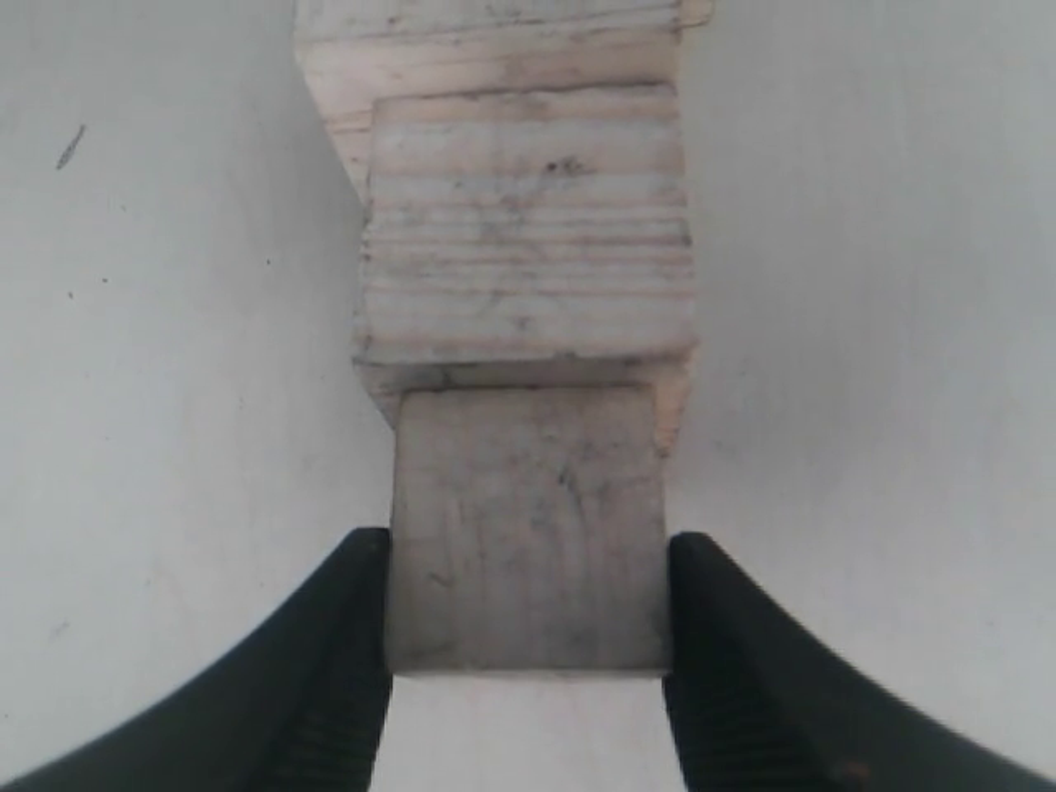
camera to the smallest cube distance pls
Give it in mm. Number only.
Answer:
115
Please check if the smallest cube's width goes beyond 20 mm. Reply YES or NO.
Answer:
YES.
